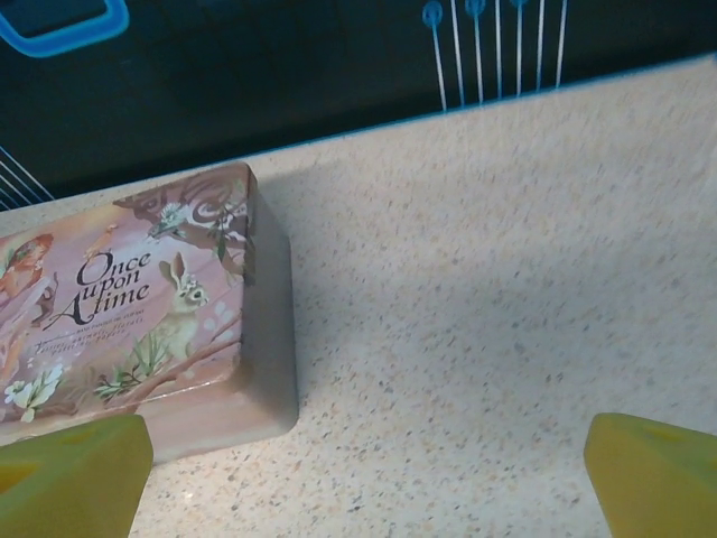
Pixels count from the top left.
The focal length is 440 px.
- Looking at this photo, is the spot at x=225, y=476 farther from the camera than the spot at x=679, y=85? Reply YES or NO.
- NO
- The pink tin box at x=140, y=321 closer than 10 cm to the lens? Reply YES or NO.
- NO
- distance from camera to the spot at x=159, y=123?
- About 47.9 cm.
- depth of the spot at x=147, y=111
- That's 46.8 cm.
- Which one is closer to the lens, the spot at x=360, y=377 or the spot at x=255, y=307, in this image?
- I'd say the spot at x=255, y=307.
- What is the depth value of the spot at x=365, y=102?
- 45.4 cm, roughly.
